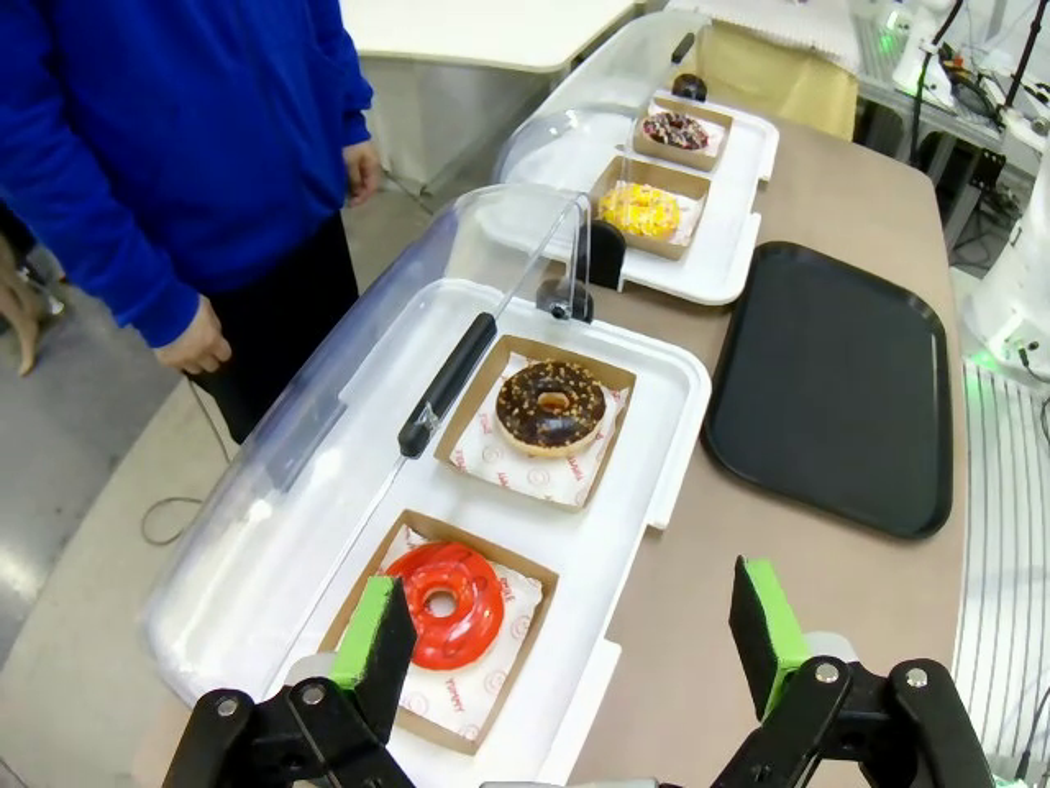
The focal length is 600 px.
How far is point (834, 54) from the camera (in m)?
1.07
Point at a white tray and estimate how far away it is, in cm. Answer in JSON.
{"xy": [220, 641], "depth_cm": 40.5}
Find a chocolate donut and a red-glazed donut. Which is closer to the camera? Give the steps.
Chocolate donut: pixel (552, 403), depth ≈ 50.7 cm
Red-glazed donut: pixel (450, 641), depth ≈ 38.3 cm
Comparison: 38.3 < 50.7
Closer to the camera: red-glazed donut
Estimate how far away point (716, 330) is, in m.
0.59
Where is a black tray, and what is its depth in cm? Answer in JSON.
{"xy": [829, 414], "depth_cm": 53.3}
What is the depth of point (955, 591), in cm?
42.0
